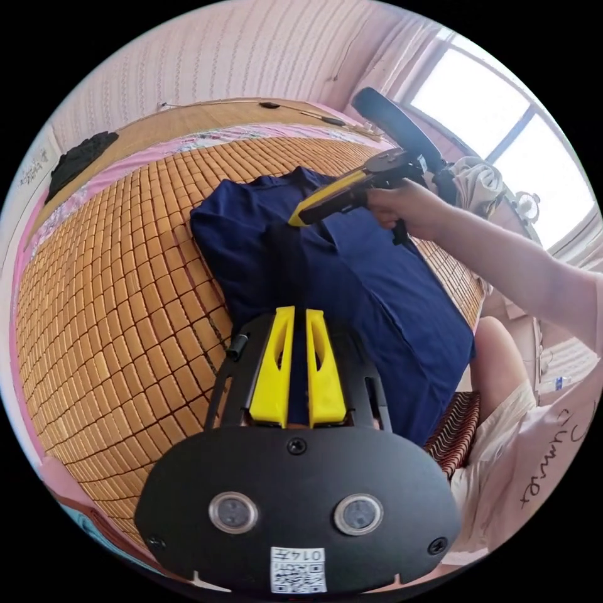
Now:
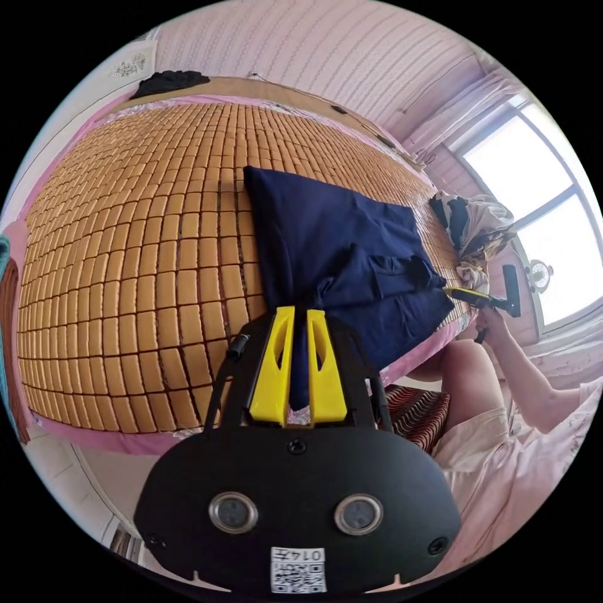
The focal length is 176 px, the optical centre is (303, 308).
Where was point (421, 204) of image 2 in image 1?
hidden
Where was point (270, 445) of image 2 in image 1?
on the gripper
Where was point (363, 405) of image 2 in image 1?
on the gripper
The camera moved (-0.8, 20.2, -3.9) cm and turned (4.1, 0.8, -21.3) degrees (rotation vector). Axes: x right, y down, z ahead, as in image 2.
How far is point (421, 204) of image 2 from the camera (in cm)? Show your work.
In image 1: hidden, so can't triangulate
Depth by eye ≈ 54.1 cm
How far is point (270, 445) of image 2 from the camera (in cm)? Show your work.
In image 1: it moves with the camera, so can't triangulate
Depth by eye ≈ 4.5 cm
